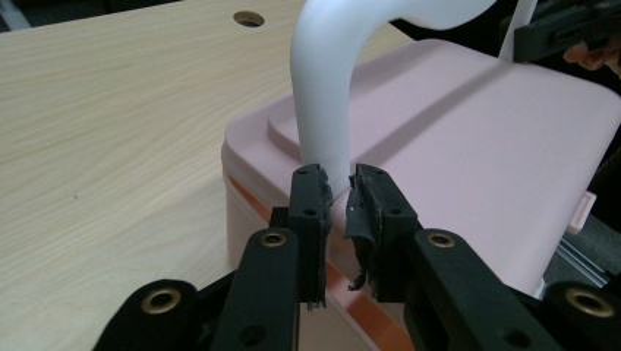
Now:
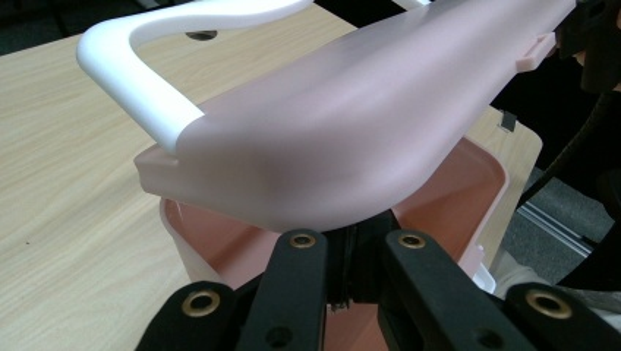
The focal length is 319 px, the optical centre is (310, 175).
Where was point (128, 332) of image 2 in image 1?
hidden
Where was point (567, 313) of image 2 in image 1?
on the gripper
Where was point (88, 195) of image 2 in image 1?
[133, 159]
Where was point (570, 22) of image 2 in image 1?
moved
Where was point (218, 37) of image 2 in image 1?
[265, 25]
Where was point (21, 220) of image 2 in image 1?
[71, 174]
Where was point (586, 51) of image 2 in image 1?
moved
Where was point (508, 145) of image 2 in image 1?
hidden
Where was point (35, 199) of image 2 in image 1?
[85, 157]
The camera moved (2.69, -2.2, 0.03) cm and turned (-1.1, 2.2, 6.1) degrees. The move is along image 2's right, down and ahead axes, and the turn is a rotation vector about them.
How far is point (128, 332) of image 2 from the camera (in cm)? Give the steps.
Match in image 1: hidden, so can't triangulate
Depth by eye ≈ 24.5 cm
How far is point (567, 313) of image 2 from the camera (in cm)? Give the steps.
Match in image 1: it moves with the camera, so can't triangulate
Depth by eye ≈ 5.4 cm
